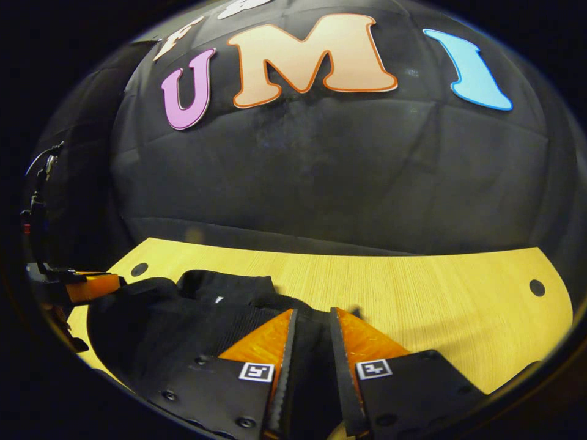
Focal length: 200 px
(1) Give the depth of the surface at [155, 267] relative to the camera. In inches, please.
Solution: 12.9 in
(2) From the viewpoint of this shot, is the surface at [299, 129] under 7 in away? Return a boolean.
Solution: false
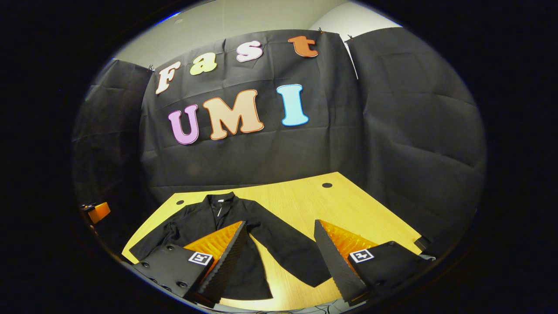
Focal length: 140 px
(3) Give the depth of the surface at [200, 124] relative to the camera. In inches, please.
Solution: 31.9 in
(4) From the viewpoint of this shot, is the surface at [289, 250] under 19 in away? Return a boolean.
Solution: true
